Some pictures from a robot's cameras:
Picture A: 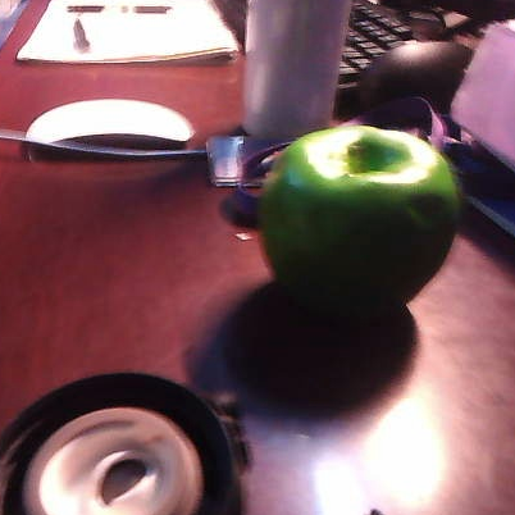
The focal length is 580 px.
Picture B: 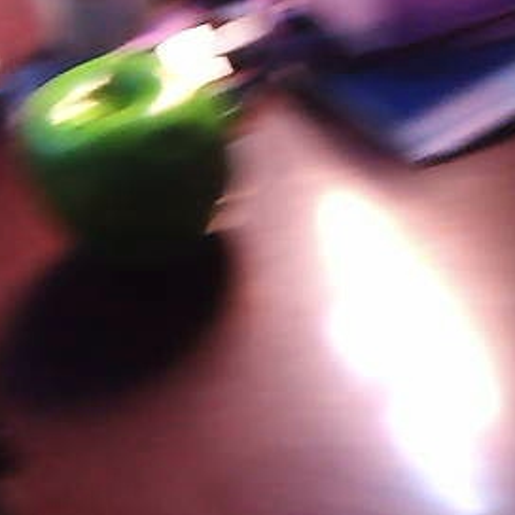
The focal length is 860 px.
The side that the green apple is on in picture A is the right.
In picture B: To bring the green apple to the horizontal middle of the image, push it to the right.
